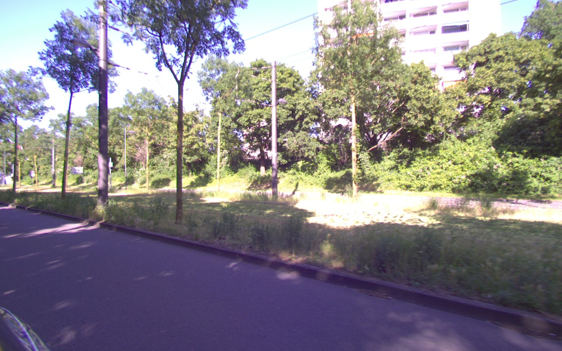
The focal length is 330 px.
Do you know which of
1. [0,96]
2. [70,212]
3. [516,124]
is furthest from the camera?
[516,124]

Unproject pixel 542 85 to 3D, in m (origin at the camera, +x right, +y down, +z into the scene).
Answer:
(15.36, -5.13, 18.84)

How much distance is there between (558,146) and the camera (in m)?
20.7

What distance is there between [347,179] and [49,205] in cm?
2096

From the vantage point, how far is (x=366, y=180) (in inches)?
1075

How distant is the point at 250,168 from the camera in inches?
1479

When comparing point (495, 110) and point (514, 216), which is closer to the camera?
point (514, 216)

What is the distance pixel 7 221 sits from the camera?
12.0 meters

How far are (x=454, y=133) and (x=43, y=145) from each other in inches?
2117

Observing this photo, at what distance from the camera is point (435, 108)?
78.4 feet

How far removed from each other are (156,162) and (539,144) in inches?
1792

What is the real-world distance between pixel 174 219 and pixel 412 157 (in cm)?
2222

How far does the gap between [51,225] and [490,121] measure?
96.8 feet

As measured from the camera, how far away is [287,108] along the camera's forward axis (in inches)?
1199

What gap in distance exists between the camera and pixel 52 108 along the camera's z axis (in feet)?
74.8

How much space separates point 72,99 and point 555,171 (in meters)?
27.0

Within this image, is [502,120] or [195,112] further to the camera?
[195,112]

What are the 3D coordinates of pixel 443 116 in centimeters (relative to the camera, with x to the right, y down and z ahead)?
(1321, -464, 2620)

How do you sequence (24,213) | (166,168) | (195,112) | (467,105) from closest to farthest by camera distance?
(24,213), (467,105), (195,112), (166,168)

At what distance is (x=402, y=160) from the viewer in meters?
27.5

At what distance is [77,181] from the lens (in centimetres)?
6466

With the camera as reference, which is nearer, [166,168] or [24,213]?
[24,213]

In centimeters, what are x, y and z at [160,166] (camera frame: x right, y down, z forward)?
(-1805, -129, 4908)
